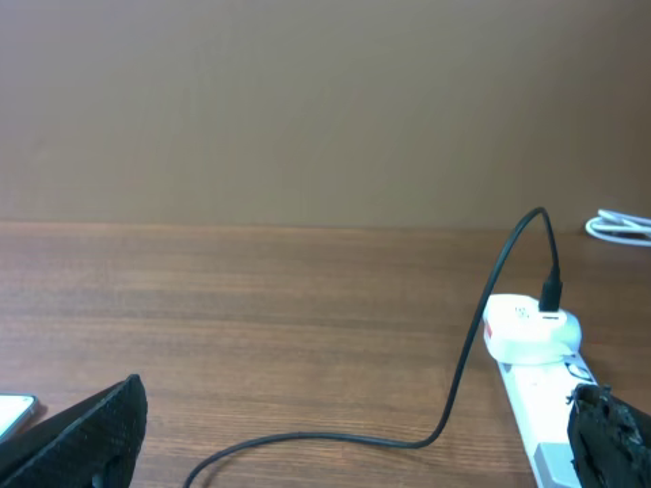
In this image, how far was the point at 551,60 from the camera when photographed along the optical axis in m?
0.528

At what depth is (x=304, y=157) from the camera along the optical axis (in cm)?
61.3

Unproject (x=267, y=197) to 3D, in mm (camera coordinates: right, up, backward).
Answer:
(-82, 67, -644)

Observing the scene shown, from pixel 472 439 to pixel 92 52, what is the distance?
2.021 ft

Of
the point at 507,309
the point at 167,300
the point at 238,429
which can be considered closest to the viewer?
the point at 238,429

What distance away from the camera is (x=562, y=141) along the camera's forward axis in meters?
0.570

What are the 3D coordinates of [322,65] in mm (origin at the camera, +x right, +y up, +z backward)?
(-3, 226, -558)

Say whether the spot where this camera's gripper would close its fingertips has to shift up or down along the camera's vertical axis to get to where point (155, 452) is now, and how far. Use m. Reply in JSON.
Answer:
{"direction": "down", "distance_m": 0.108}

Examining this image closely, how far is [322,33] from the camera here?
1.774ft

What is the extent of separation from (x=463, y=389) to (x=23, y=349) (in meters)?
0.390

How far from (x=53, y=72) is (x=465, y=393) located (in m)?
0.628

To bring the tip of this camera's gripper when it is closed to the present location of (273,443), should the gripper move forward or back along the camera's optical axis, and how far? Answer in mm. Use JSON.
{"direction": "forward", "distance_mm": 216}

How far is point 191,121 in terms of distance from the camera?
0.605m

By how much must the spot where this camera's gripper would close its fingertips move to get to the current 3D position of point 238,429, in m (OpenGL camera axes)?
(-0.070, -0.099, -0.229)

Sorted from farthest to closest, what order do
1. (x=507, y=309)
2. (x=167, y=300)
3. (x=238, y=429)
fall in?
1. (x=167, y=300)
2. (x=507, y=309)
3. (x=238, y=429)

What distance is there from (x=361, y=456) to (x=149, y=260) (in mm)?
384

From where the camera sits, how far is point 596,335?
40.5 cm

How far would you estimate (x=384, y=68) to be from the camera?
1.811 feet

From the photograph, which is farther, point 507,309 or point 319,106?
point 319,106

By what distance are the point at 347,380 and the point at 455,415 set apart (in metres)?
0.090

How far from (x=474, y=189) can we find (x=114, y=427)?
1.945 feet

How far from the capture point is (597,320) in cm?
42.7

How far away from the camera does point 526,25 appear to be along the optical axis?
513 mm

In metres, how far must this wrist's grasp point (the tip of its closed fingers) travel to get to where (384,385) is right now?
0.279

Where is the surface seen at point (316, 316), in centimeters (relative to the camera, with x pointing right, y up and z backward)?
(-0.8, -7.4, -44.9)

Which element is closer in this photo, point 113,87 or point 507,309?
point 507,309

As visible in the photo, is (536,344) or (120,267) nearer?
(536,344)
